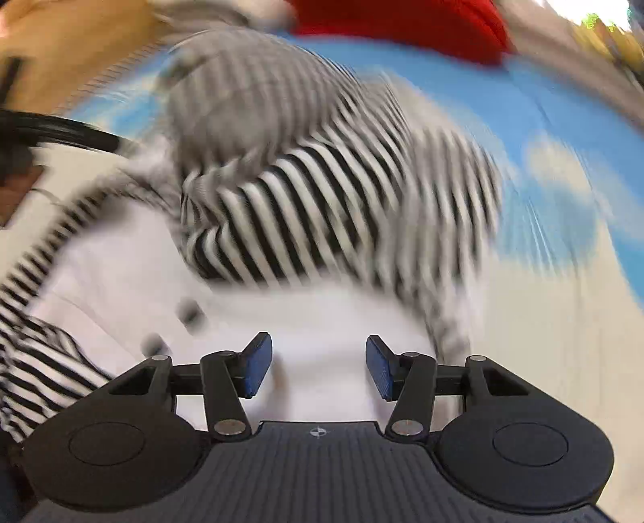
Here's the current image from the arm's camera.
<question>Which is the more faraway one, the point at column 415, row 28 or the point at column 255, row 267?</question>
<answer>the point at column 415, row 28</answer>
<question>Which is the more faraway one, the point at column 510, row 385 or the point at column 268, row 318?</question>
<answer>the point at column 268, row 318</answer>
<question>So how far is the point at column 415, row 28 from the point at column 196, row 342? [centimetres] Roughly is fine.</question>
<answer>approximately 81 cm</answer>
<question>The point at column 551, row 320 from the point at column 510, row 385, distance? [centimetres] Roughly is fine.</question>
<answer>approximately 20 cm</answer>
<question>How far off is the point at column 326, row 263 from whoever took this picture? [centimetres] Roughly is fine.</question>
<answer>approximately 24 cm</answer>
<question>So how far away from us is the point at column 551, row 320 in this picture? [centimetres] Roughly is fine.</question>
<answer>approximately 21 cm</answer>
